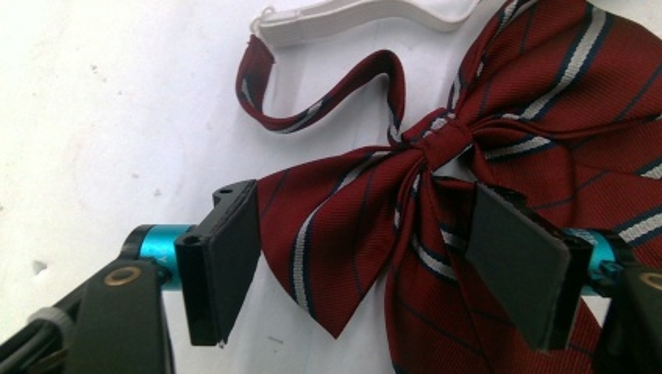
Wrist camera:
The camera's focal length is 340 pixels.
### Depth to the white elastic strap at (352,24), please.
0.122 meters.

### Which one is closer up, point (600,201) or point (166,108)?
Point (600,201) is closer to the camera.

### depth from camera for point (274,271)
That's 0.109 meters.

